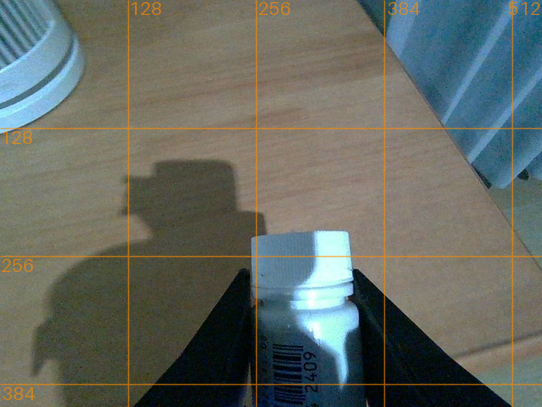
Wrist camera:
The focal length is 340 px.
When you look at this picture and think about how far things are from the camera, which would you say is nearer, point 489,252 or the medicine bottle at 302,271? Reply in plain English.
Looks like the medicine bottle at 302,271.
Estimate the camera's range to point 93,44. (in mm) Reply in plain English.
I'd estimate 284mm.
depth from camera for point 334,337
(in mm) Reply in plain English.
75mm, roughly.
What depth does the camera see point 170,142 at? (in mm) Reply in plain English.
227mm from the camera.
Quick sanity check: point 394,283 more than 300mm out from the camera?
no
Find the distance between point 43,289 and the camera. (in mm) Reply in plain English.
Its depth is about 177mm.
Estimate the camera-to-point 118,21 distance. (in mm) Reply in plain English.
301mm, roughly.
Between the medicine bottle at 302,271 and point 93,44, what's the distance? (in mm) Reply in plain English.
About 301mm apart.
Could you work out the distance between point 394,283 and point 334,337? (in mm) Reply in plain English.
Straight line: 115mm.
